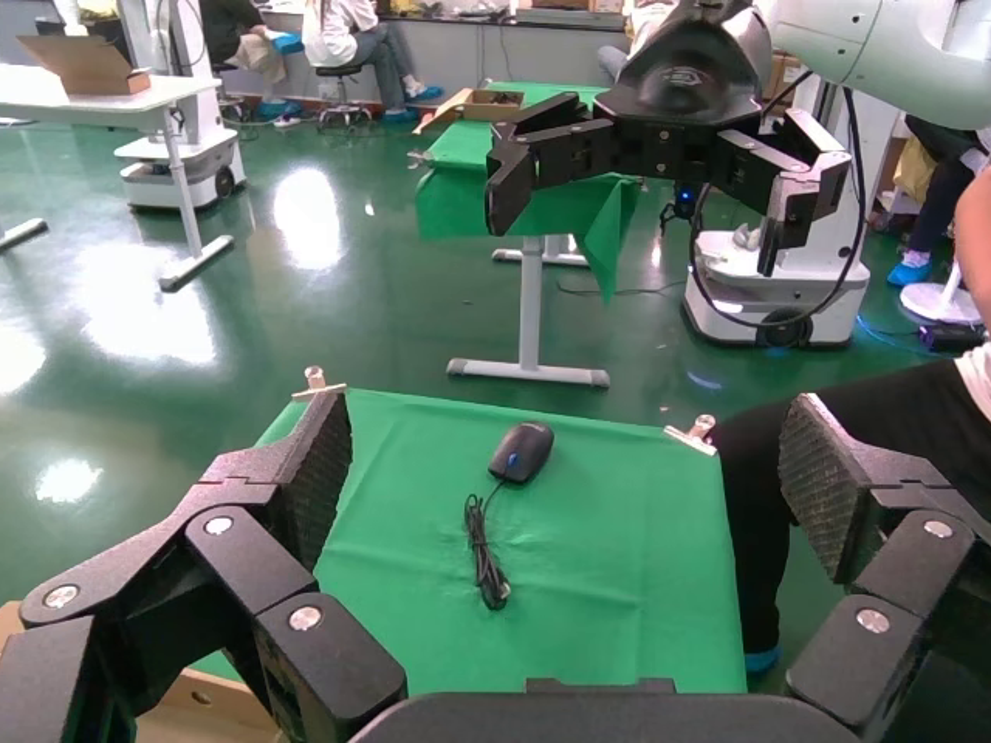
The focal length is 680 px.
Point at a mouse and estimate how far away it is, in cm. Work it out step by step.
Location: (521, 455)
Opposite edges: (500, 441), (544, 463)
Span in the image = √((544 − 500)² + (463 − 441)²) = 49 px
True span ≈ 5.6 cm
Depth = focal length × true span ÷ span in the image = 680 × 5.6 ÷ 49 = 77.7 cm
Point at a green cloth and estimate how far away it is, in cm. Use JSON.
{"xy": [607, 534], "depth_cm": 69.1}
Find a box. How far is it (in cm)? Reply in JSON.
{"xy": [92, 70], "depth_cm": 214.3}
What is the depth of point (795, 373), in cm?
206.0
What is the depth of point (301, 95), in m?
4.38
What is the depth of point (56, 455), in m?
1.65
